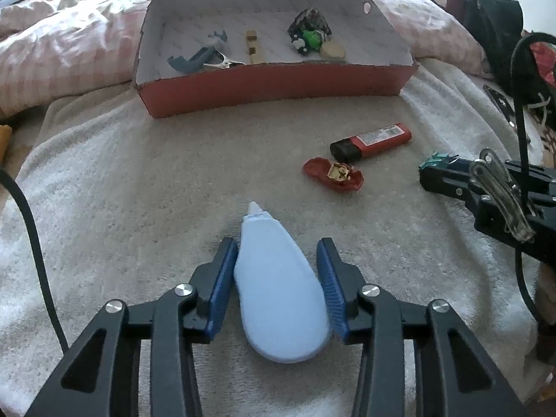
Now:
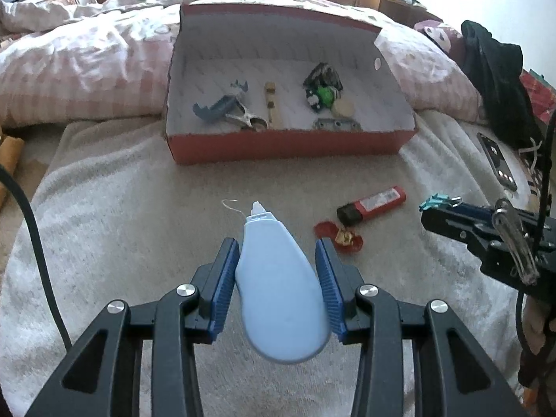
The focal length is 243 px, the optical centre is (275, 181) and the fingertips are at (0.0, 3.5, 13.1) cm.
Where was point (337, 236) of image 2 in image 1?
[330, 171]
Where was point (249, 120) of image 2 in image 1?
[228, 66]
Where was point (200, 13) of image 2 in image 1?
out of view
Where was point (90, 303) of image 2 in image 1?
[57, 269]
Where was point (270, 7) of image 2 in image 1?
out of view
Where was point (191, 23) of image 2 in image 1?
out of view
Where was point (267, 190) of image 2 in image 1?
[247, 132]
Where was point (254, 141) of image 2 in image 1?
[230, 79]
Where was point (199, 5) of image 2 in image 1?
out of view
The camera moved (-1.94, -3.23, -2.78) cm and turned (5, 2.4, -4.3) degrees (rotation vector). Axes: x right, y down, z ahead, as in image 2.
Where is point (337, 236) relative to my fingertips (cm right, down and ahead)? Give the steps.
Same point in image 1: (330, 171)
Lens distortion: small
Corrected for the turn = (330, 171) rotated by (-5, -2.4, 4.3) degrees = (319, 196)
Disparity in y = 196 - 236 = -40 px
Pixels from centre = 196 - 181 = 15 px
Depth = (focal length * move down - pixels from centre * move ahead) / disparity = (243 * (-3.23) - 15 * (-2.78)) / (-40) = (-784.89 - (-41.7)) / (-40) = -743.19 / (-40) = 18.6 cm
Right of the camera ≈ 4.9 cm
Down from the camera ≈ 4.4 cm
Offset = (right, down, depth) - fingertips = (4.9, 4.4, 18.6) - (0.0, 3.5, 13.1) = (4.9, 0.9, 5.5) cm
Would closing now pinch that exact spot? no
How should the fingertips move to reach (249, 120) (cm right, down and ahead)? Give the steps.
Same point in image 1: (228, 66)
Lens distortion: too large to triangulate
Depth ≈ 25.4 cm
Right of the camera = (x - centre x) * depth / focal length = (249 - 275) * 25.4 / 243 = -2.7 cm
Down from the camera = (y - centre y) * depth / focal length = (120 - 181) * 25.4 / 243 = -6.4 cm
Offset = (right, down, depth) - fingertips = (-2.7, -6.4, 25.4) - (0.0, 3.5, 13.1) = (-2.7, -9.9, 12.3) cm
Would closing now pinch that exact spot? no
